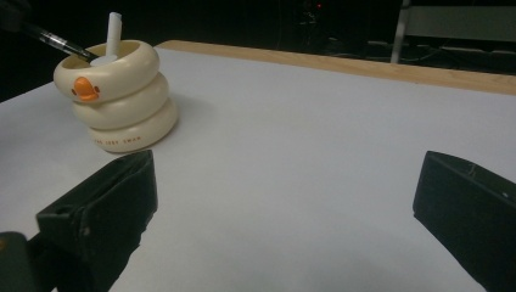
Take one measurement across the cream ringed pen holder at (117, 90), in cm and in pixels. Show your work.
Real size ≈ 9.8 cm
Opposite edges: (75, 113), (166, 80)
Size in pixels = √((166 - 75)² + (113 - 80)²) = 97 px
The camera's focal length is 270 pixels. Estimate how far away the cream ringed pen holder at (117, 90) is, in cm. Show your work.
Depth = focal length × real size / size in pixels = 270 × 9.8 / 97 = 27.3 cm
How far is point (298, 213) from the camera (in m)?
0.209
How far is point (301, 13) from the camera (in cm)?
168.8
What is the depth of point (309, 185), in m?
0.230
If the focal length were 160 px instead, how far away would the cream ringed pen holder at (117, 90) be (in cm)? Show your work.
Depth = focal length × real size / size in pixels = 160 × 9.8 / 97 = 16.2 cm
